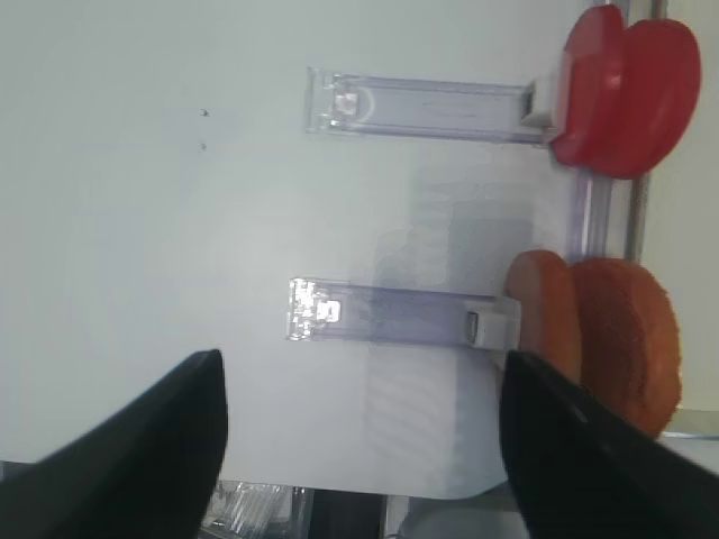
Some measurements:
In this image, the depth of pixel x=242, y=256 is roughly 13.5 inches.
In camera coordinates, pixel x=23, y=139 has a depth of 13.5 inches.
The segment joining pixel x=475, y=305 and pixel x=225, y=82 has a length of 8.2 inches.
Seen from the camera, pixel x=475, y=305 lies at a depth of 13.4 inches.
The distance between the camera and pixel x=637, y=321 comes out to 9.9 inches.
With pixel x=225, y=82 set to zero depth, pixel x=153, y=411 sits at -9.9 inches.
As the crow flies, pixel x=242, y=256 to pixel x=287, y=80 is 4.4 inches.
